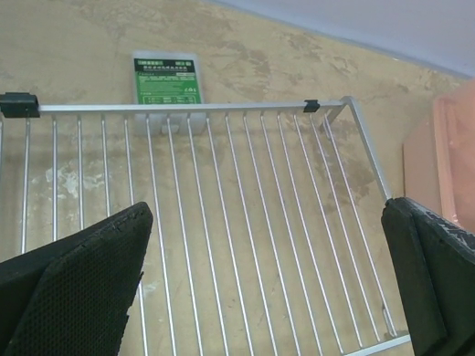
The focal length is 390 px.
Operator: what's the forward distance to the dish rack near <265, 283> from the fingertips along the gripper's pointing direction
No need to be exact.
Robot: The dish rack near <265, 283>: 10 cm.
Operator: Does the dish rack near <265, 283> appear on the left or right relative to the tool tip?
Robot: Left, as far as I can tell.
